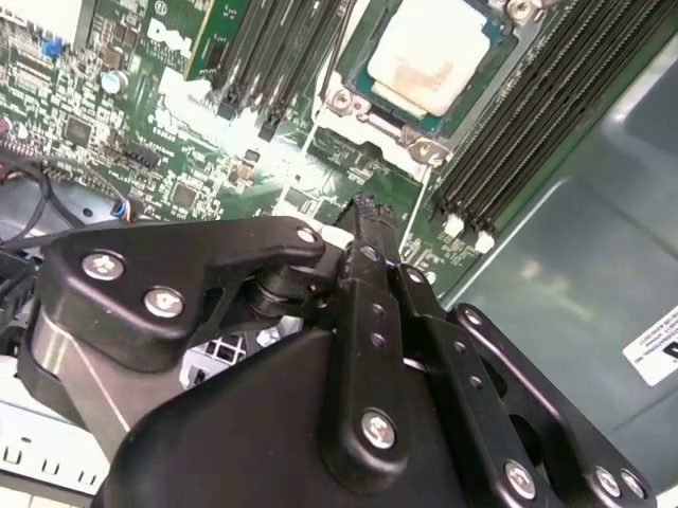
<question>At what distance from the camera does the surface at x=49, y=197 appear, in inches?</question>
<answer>Estimated at 9 in.</answer>
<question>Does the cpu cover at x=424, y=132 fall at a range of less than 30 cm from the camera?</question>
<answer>Yes.</answer>
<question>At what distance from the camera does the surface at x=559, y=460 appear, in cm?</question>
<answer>The surface at x=559, y=460 sits about 9 cm away.</answer>
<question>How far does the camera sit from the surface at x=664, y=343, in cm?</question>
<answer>Around 13 cm.</answer>
